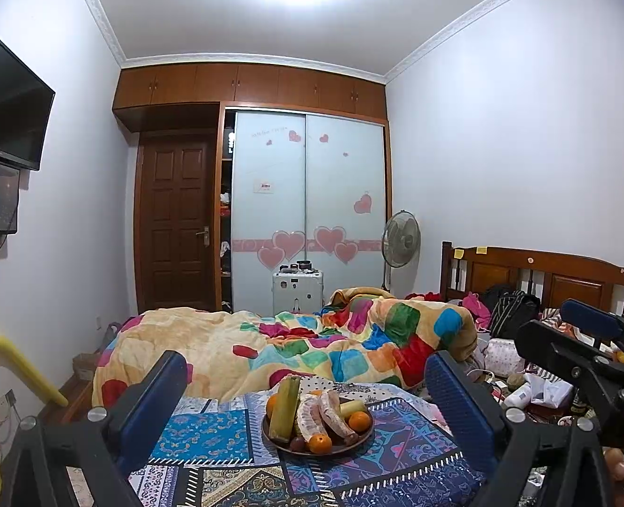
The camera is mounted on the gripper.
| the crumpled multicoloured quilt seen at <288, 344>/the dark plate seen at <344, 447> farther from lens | the crumpled multicoloured quilt |
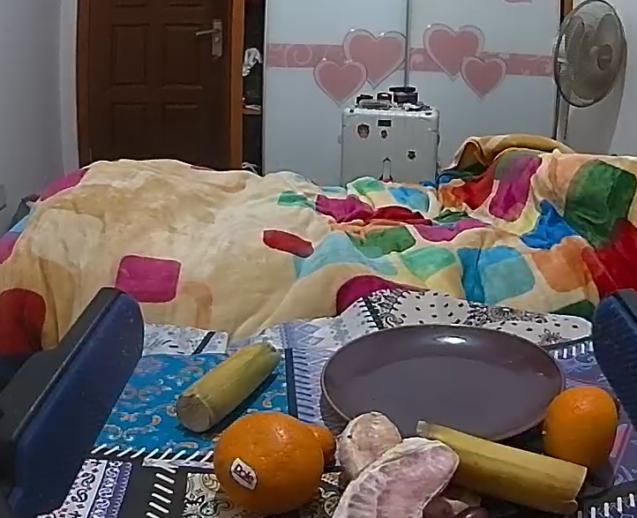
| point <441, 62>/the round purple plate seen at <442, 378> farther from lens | point <441, 62> |
